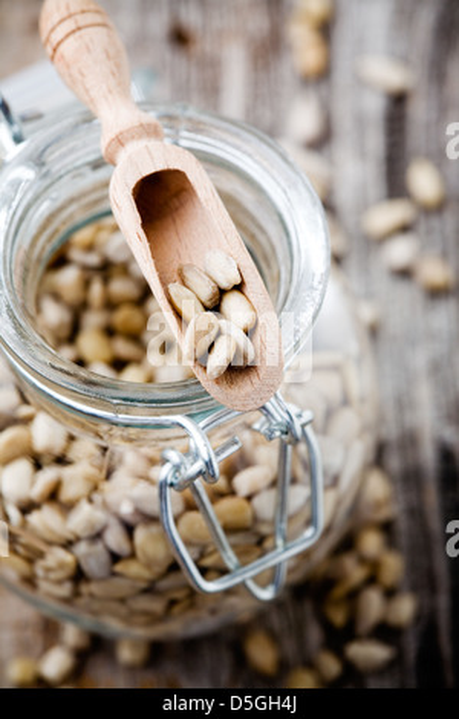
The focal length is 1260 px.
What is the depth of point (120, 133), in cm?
27.5
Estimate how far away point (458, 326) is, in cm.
39.0
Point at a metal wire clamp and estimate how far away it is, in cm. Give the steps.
Location: (208, 473)
Opposite edges: (225, 589), (277, 393)
Apparent size = √((277 − 225)² + (589 − 393)²) = 203 px
Real size ≈ 4.5 cm
Depth = focal length × real size / apparent size = 1260 × 4.5 / 203 = 27.9 cm
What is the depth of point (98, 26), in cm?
28.1
